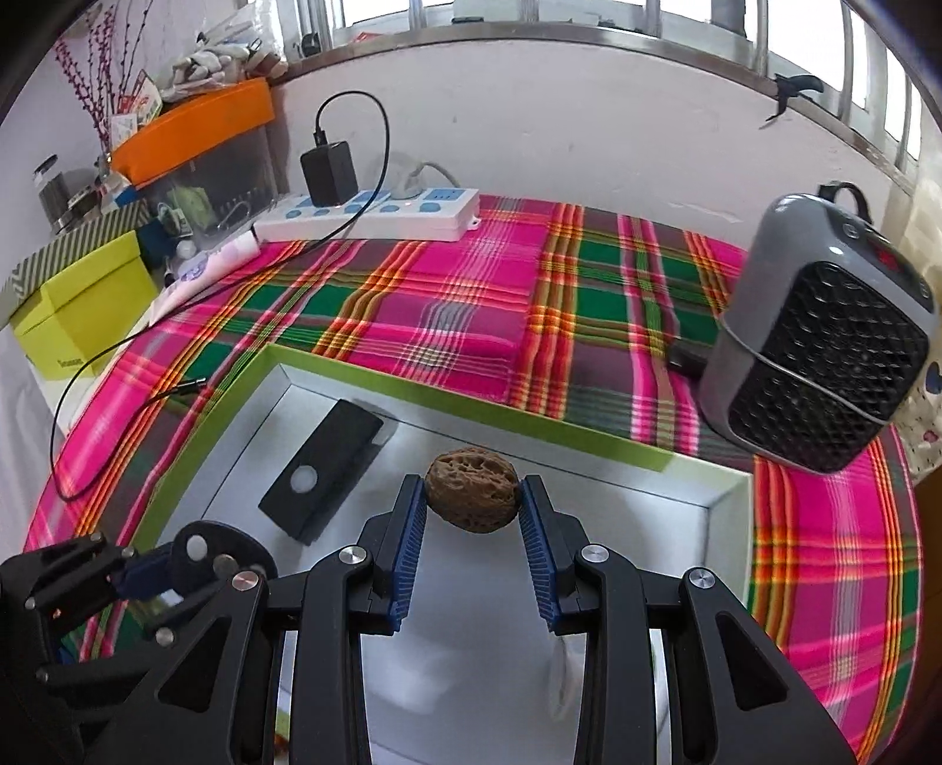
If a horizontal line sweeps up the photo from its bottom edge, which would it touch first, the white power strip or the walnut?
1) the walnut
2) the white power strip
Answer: 1)
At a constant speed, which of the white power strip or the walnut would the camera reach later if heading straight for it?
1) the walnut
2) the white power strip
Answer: 2)
